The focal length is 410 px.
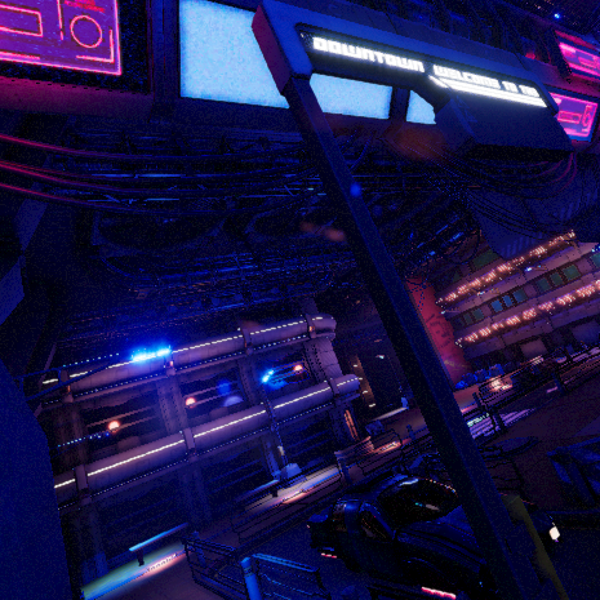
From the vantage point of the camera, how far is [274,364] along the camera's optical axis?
27542 millimetres

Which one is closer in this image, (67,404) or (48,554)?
(48,554)

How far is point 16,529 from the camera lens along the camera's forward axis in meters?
3.88

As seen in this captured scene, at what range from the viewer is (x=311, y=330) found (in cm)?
2847

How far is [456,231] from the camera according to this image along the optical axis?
94.8ft

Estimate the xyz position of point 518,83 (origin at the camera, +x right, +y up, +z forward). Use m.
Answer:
(3.42, 3.41, 6.27)

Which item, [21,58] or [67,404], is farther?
[67,404]

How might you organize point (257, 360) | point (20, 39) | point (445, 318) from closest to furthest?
point (20, 39), point (257, 360), point (445, 318)

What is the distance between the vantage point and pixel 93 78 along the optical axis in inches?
214

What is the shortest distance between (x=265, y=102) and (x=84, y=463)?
19.3 m

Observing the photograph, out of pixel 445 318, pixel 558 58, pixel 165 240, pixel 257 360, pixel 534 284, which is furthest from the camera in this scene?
pixel 445 318

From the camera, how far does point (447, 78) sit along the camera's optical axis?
16.9 ft

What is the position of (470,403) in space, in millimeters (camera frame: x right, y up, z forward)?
(11808, -7028, 29140)

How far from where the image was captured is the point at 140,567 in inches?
705

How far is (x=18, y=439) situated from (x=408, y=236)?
25098mm

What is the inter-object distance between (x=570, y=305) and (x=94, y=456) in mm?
37028

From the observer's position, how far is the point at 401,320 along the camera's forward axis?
308cm

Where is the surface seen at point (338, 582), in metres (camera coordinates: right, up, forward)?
(0.87, -6.26, 9.64)

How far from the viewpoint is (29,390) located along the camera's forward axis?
17.4 meters

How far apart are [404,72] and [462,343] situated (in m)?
43.2

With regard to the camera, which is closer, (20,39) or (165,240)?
(20,39)

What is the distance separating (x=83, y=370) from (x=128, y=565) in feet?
29.7

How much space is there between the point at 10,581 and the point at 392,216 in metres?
23.1
